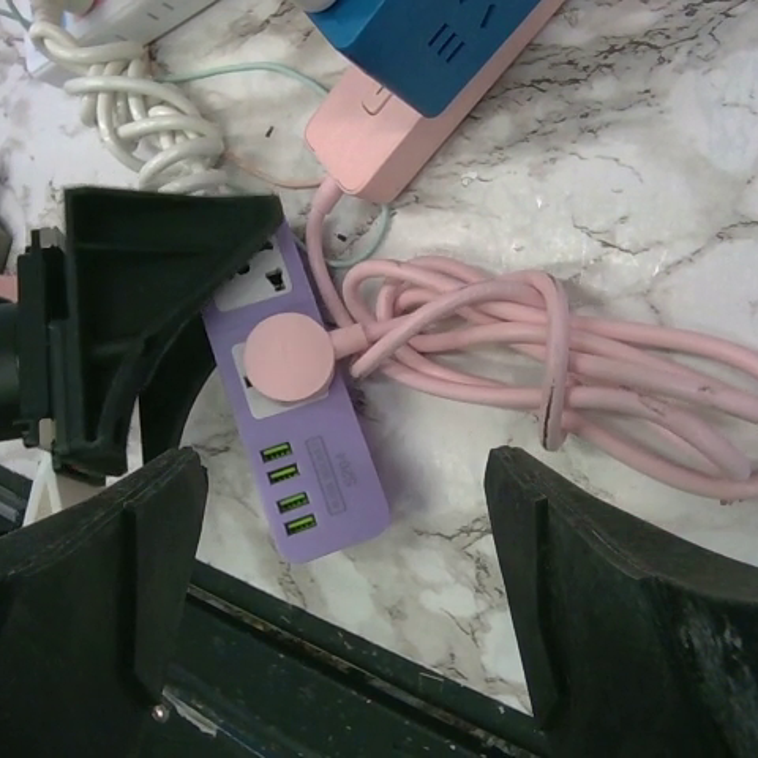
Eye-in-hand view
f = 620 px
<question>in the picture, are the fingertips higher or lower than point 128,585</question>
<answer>higher</answer>
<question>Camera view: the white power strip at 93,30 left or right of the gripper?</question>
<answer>left</answer>
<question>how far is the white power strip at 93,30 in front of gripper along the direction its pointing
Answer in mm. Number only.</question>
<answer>291</answer>
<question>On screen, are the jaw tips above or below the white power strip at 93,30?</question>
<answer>below</answer>
